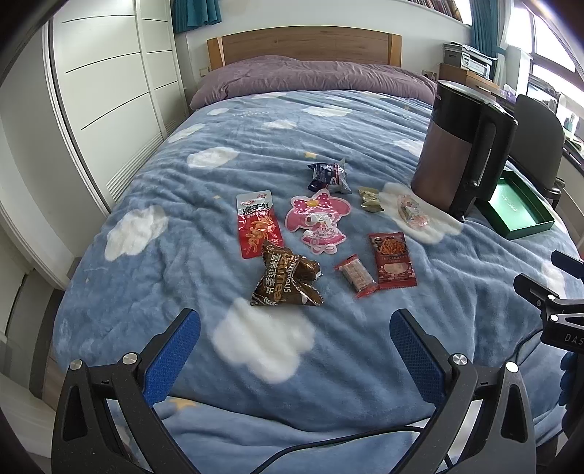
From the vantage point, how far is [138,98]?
831 millimetres

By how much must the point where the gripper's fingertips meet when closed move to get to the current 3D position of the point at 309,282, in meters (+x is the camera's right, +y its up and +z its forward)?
(0.022, -0.011, 0.154)

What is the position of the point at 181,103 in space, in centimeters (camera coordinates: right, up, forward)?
(-89.4, 114.8, 137.4)

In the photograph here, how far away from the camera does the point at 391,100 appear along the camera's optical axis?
2.804 feet

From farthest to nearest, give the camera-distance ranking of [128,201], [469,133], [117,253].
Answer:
[128,201] > [117,253] > [469,133]

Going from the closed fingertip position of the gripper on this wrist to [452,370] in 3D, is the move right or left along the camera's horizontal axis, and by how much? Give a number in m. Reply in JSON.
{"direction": "right", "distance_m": 0.058}

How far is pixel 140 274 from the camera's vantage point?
311mm

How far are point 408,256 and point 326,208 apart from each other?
0.149 meters

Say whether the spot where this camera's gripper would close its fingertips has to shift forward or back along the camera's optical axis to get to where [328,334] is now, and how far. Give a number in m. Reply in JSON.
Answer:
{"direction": "forward", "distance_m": 0.110}

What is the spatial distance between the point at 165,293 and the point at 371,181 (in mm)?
404

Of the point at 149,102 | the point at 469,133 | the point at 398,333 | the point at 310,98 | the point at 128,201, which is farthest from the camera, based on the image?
the point at 149,102

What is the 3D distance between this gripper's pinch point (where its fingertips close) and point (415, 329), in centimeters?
7.1

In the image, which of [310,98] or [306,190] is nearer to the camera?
[306,190]

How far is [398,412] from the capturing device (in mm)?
175

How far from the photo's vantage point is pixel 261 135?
58.5cm

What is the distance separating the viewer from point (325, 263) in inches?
11.91

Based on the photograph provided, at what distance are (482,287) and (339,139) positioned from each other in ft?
1.554

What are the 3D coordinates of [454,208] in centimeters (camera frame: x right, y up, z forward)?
(29.4, 6.9, 32.5)

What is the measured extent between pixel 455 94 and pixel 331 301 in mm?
355

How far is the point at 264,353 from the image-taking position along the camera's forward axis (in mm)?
225

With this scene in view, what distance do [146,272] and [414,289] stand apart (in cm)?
40.6

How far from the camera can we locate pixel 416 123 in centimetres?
63.7

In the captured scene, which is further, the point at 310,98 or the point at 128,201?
the point at 310,98

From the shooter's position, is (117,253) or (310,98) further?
(310,98)

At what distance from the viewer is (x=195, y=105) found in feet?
3.385

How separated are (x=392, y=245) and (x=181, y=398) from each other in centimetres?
34.0

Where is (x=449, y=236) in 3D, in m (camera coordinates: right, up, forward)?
(0.258, 0.016, 0.305)
